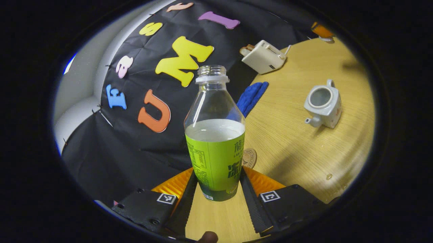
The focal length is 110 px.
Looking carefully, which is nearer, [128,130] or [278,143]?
[278,143]

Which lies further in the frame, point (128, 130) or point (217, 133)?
point (128, 130)

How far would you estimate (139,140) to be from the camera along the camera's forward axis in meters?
0.692

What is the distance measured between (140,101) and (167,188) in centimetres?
77.2

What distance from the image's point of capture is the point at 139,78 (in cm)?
55.1

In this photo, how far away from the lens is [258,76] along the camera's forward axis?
0.527 metres

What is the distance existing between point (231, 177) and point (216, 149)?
0.156 feet

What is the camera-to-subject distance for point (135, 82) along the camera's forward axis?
570mm

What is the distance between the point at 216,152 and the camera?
0.286 ft

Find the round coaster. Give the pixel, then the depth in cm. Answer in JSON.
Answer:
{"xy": [249, 157], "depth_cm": 24.7}

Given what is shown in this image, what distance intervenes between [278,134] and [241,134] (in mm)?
165

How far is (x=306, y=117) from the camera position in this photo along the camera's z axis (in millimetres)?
154

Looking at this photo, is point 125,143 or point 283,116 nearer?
point 283,116

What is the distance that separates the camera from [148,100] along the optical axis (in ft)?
1.981

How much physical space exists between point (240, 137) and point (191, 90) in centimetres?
54.9

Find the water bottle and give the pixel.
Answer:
(215, 135)

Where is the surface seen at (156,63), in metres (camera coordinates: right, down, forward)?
(-0.377, -0.431, 0.506)

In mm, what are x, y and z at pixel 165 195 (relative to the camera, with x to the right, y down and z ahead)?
(-42, 68, 62)

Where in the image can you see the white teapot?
(323, 105)

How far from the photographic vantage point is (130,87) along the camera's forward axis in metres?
0.582
